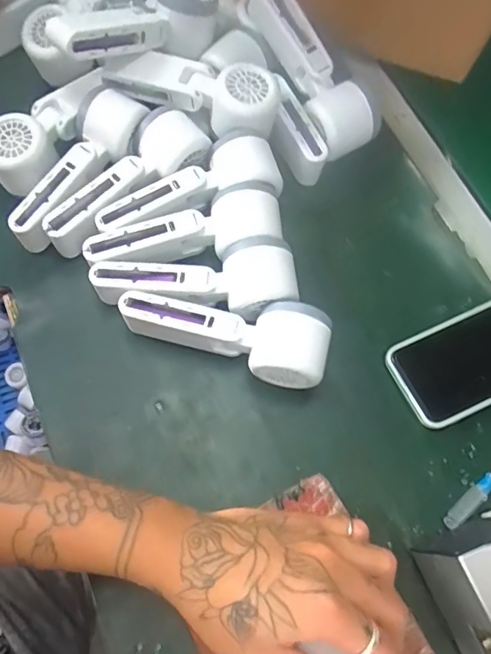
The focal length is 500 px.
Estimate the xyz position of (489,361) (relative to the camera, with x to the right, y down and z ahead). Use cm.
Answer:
(19.7, 2.9, 42.5)

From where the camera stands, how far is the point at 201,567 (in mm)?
276

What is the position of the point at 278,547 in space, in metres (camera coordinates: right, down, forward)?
(0.018, 0.125, 0.282)

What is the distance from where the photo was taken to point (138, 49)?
462 millimetres

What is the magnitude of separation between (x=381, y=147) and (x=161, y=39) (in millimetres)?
227

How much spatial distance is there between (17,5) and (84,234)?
0.278 metres

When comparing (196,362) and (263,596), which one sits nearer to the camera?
(263,596)

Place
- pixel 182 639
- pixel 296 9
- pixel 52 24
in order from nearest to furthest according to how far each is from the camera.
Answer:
pixel 182 639
pixel 52 24
pixel 296 9

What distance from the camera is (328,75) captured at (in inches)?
18.69

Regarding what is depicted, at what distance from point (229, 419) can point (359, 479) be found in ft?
0.365

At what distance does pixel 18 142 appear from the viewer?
0.425 m

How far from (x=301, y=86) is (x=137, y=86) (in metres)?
0.155

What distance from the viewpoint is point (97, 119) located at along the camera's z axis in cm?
44.8

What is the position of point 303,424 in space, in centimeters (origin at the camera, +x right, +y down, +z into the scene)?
(4.6, 7.9, 40.7)

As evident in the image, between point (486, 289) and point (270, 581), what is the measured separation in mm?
325

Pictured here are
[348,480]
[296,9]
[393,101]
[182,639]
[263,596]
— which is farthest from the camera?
[393,101]

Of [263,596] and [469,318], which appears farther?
[469,318]

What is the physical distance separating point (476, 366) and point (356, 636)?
245 mm

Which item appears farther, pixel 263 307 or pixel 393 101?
pixel 393 101

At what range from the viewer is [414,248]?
1.554ft

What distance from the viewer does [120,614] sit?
0.352 metres

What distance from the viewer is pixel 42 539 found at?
285 millimetres

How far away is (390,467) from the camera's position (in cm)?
40.0
